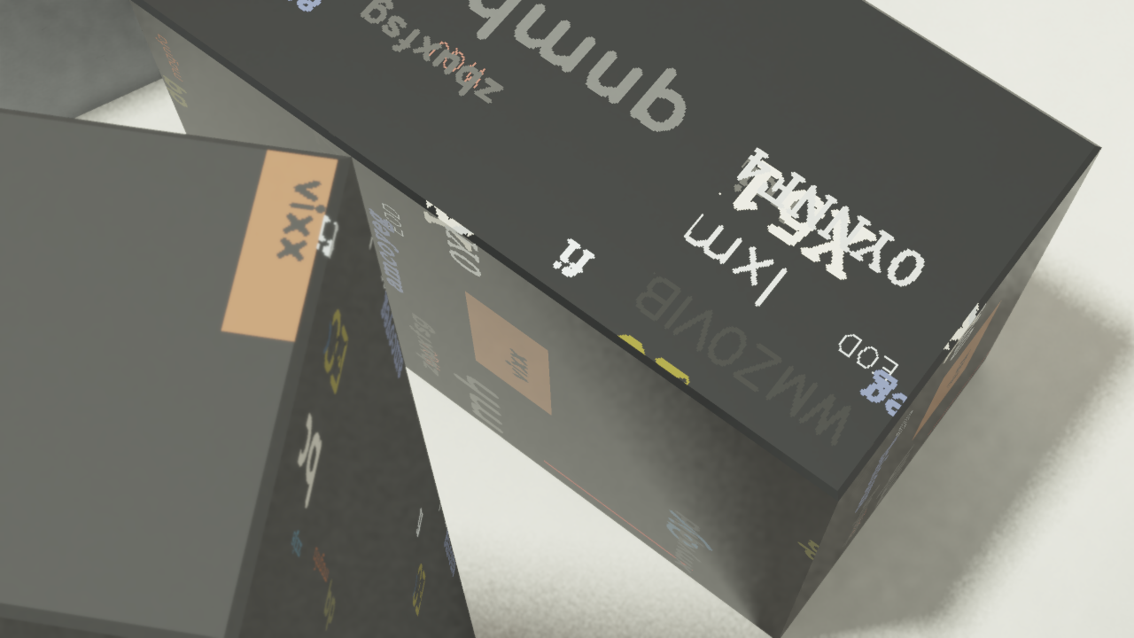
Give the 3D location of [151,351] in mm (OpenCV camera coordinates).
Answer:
(-30, 2, 128)

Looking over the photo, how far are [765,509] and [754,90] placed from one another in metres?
0.057

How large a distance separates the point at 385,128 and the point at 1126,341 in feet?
0.477

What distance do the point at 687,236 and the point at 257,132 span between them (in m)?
0.068

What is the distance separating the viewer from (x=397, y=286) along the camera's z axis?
0.277m

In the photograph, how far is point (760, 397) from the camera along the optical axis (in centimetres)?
22.7

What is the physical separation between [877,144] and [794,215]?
0.052 feet

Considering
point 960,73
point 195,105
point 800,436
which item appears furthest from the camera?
point 195,105

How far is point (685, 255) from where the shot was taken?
0.771ft

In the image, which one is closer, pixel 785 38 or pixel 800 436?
pixel 800 436

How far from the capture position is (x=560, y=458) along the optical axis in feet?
0.963

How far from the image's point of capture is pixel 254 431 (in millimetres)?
126

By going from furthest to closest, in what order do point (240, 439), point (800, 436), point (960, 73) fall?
1. point (960, 73)
2. point (800, 436)
3. point (240, 439)

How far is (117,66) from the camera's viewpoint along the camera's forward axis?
0.328m

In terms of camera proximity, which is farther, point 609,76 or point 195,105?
point 195,105

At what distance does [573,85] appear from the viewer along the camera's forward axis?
0.245 meters

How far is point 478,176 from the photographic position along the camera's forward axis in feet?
0.787

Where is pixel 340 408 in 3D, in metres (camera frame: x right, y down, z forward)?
(-0.018, 0.007, 0.145)

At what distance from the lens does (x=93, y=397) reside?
0.127m

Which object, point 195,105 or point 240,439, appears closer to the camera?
point 240,439

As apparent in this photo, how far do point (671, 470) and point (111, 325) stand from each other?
0.458 feet

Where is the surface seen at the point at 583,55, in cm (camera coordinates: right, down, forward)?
(0.2, -3.6, 24.7)
